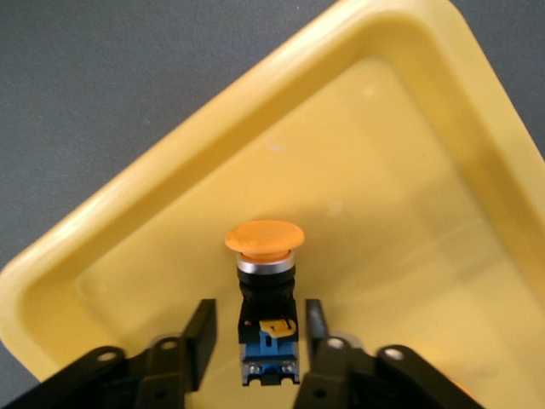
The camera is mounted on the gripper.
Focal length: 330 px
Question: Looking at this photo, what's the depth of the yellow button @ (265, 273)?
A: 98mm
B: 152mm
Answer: B

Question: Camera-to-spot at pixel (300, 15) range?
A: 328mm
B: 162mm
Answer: B

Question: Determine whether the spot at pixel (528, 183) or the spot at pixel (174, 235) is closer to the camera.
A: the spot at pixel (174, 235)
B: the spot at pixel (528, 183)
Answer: B

